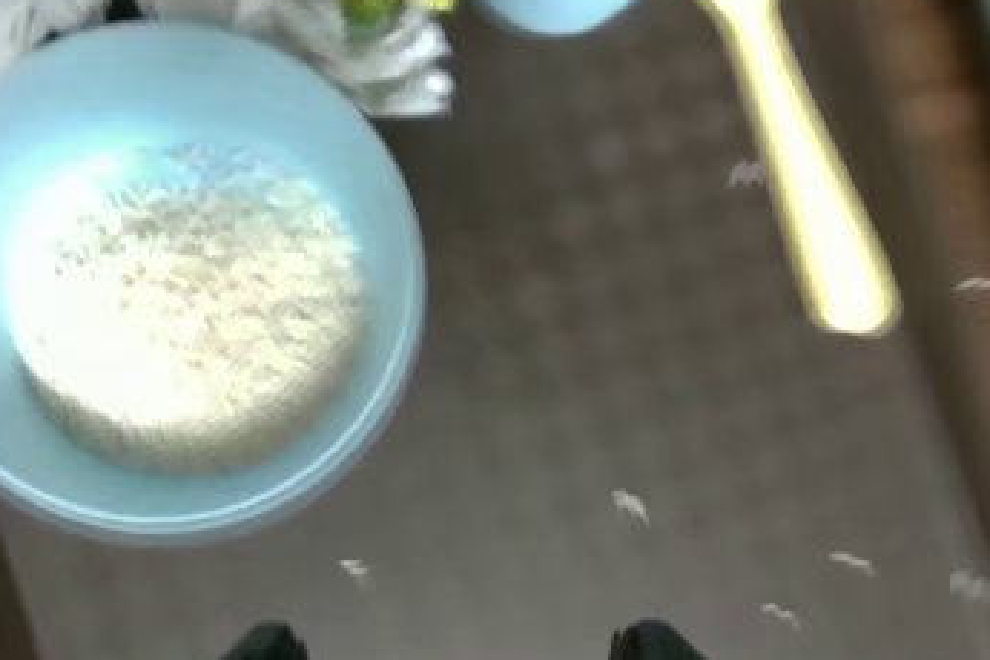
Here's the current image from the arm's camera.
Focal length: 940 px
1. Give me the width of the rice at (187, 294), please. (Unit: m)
0.093 m or so.
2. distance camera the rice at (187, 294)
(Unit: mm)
It's roughly 253 mm from the lens.
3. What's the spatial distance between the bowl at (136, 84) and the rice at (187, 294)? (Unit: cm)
Approximately 5.6 cm.
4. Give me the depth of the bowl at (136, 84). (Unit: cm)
Depth: 22.8 cm.
